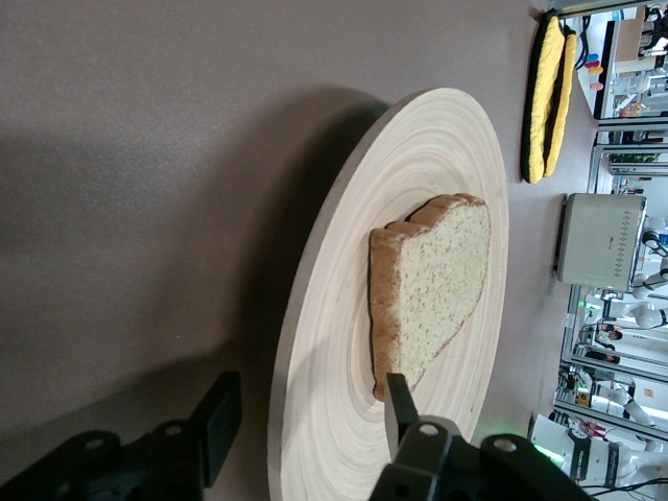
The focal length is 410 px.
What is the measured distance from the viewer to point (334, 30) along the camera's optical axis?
0.674 ft

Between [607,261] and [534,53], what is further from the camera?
[607,261]

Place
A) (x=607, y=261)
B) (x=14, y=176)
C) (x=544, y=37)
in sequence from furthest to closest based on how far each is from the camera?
(x=607, y=261)
(x=544, y=37)
(x=14, y=176)

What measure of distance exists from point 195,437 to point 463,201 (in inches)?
8.82

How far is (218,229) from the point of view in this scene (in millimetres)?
163

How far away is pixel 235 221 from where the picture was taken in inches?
6.65

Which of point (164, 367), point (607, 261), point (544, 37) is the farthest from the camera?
point (607, 261)

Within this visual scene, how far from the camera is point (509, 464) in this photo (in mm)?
99

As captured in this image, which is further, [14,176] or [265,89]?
[265,89]

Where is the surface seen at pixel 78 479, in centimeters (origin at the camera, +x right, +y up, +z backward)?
(-6.1, -5.3, -9.5)

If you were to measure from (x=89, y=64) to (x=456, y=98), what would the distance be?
0.600 ft

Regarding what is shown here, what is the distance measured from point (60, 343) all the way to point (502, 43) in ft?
1.623

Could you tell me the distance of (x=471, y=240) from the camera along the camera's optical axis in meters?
0.301

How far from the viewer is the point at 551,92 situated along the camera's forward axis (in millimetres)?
632

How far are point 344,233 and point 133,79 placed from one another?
9.9 centimetres

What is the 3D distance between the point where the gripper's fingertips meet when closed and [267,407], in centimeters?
4.8

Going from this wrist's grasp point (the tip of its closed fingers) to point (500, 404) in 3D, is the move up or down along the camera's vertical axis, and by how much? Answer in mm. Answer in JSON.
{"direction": "down", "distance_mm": 205}

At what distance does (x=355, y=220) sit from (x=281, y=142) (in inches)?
1.95

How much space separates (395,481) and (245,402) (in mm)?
118

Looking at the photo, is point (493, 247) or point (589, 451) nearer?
point (493, 247)

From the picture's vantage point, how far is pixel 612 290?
1.039m

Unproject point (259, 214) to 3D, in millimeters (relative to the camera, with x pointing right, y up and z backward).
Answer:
(-35, 18, -180)

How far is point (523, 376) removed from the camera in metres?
0.910

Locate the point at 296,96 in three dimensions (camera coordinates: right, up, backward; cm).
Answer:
(-1.9, 7.4, -18.9)

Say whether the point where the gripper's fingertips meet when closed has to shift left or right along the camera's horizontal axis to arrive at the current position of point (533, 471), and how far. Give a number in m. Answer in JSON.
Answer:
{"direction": "right", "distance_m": 0.058}

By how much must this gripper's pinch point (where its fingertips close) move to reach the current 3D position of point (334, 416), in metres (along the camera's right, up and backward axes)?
(0.009, -0.026, -0.054)

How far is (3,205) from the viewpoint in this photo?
0.344 feet
